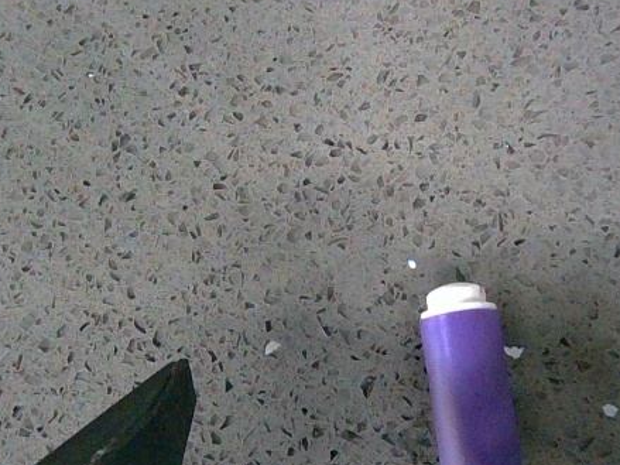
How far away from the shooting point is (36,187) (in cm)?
15.7

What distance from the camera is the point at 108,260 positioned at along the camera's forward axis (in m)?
0.147

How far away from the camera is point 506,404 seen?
0.349 feet

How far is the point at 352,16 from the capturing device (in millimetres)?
153

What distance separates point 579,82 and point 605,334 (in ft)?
0.202

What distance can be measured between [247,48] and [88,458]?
11.5cm

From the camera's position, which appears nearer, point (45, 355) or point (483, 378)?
point (483, 378)

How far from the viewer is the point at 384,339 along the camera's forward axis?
0.128 metres

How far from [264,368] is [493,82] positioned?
0.294 feet

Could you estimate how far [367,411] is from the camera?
12.4 cm

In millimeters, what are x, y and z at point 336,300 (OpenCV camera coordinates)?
(7, 16, 133)

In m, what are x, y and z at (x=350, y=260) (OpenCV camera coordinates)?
(0.010, 0.007, 0.135)

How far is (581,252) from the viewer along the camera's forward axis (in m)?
0.124

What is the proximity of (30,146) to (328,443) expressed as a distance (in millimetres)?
113

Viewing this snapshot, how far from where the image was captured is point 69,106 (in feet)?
0.535

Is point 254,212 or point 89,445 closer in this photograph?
point 89,445

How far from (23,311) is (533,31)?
0.147 metres

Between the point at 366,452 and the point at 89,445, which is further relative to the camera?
the point at 366,452

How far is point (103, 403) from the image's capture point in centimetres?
13.6

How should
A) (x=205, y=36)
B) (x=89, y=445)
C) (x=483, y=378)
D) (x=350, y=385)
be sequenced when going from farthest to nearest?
(x=205, y=36), (x=350, y=385), (x=483, y=378), (x=89, y=445)

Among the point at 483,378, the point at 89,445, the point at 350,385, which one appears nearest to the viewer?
the point at 89,445

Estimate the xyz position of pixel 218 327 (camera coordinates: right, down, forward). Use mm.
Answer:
(-22, 23, 137)

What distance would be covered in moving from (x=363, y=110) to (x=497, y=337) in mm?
67
